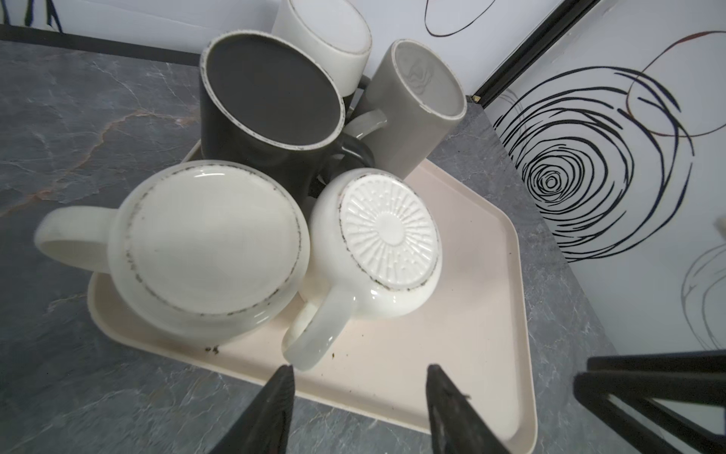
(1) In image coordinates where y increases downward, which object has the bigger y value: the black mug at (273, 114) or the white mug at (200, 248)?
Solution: the white mug
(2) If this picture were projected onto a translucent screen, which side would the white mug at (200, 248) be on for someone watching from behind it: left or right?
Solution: right
